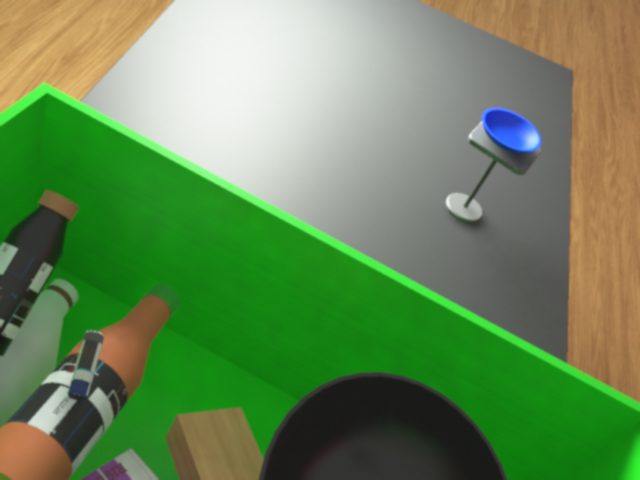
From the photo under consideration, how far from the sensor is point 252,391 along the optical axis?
2.605ft

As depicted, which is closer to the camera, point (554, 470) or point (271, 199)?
point (554, 470)

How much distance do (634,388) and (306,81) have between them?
161.2 cm

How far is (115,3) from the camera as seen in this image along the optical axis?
2.783m

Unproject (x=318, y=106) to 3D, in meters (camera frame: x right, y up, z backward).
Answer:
(-0.002, 0.204, -1.176)

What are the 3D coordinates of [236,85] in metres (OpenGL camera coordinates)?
(-0.124, 0.229, -1.145)

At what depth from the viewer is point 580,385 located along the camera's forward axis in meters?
0.650

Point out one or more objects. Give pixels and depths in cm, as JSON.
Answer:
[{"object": "battery", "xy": [85, 366], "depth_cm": 56.1}, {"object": "bowl", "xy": [510, 131], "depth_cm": 104.3}]

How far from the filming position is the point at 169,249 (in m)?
0.738

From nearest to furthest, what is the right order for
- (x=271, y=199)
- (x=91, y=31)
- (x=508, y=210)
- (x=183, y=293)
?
(x=183, y=293), (x=271, y=199), (x=508, y=210), (x=91, y=31)

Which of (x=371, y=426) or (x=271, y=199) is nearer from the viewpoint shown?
(x=371, y=426)

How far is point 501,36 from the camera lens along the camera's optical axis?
3.609 metres

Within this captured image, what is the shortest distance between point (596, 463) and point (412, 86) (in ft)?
2.536

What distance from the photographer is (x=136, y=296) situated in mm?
800

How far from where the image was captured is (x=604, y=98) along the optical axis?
3.520 m

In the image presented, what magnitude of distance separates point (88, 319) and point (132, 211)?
140 millimetres

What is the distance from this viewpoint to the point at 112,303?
0.811 metres

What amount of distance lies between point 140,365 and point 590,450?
1.323 ft
